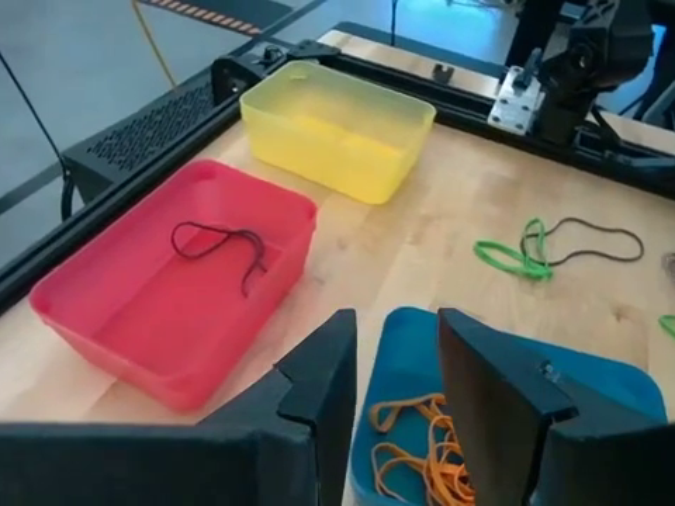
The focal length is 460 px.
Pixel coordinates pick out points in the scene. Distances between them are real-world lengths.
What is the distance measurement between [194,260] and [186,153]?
15.3 centimetres

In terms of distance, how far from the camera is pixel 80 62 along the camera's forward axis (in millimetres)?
2485

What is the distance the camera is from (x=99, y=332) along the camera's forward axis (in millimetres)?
355

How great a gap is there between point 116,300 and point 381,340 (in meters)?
0.217

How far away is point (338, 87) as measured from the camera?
55.5cm

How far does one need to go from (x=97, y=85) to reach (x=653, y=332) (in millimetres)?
2622

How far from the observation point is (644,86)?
5.185 feet

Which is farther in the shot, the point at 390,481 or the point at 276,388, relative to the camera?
the point at 390,481

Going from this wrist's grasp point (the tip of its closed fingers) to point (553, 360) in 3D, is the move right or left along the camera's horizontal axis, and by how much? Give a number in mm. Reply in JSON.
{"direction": "right", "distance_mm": 136}

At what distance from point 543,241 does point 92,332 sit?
42.5cm

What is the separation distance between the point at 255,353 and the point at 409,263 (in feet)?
0.549

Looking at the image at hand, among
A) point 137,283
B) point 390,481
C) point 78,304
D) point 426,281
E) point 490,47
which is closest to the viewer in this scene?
point 390,481

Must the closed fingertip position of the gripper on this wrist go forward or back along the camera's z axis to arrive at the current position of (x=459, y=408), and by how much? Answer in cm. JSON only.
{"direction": "back", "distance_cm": 1.8}

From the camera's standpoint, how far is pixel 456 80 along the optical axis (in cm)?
68.5

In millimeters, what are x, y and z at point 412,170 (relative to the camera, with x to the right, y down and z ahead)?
(89, -96, 533)

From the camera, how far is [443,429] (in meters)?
0.316

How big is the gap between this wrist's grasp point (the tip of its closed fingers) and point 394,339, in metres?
0.225

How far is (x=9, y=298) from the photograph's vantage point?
364 millimetres

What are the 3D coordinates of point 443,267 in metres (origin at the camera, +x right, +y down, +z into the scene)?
(0.101, 0.014, 0.430)

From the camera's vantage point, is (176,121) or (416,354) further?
(176,121)

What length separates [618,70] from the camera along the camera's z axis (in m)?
0.464

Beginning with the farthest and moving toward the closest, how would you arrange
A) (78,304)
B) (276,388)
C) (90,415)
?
(78,304), (90,415), (276,388)

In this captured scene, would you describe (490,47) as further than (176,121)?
Yes

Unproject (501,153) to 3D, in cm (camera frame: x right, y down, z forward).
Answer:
(20.9, -12.6, 57.1)

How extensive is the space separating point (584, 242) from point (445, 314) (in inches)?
17.17

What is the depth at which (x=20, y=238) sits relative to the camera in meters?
1.569

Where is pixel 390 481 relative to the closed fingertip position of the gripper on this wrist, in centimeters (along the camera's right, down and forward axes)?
(2.0, 12.9, 18.4)
